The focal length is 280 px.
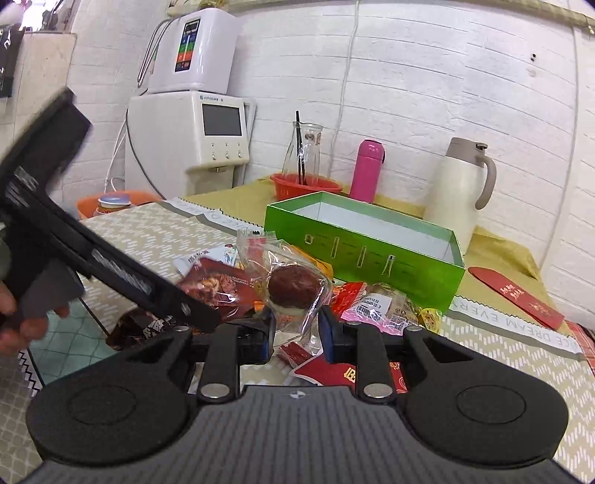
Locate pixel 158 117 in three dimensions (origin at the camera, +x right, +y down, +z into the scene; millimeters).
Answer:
(-445, -396, 732)

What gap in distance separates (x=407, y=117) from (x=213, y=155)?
54.1 centimetres

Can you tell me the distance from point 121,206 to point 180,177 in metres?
0.201

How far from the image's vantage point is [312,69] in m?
0.720

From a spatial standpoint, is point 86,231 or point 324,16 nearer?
point 86,231

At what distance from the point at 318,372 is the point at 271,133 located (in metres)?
0.802

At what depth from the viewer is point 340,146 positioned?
75.2 cm

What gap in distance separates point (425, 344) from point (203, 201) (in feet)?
1.977

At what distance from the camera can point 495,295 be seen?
39.7 cm

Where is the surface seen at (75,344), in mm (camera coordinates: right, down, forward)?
(-193, 88, 169)

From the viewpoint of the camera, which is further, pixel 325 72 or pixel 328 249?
pixel 325 72

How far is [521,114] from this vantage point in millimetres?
479

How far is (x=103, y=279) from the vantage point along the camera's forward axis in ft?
0.374

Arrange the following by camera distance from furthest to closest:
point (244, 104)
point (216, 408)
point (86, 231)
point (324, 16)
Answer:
point (244, 104) > point (324, 16) > point (86, 231) > point (216, 408)

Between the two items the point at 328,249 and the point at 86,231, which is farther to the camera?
the point at 328,249

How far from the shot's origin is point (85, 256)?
4.29 inches

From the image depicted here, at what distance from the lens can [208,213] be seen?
1.755ft

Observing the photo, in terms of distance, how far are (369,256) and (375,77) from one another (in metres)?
0.574

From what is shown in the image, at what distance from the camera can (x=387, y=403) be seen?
0.053 meters

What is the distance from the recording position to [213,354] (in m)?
0.072

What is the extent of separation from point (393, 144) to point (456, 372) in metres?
0.720

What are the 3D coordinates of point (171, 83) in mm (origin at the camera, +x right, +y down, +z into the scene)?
(-404, -503, 705)

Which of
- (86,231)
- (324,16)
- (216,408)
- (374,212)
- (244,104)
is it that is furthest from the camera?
(244,104)
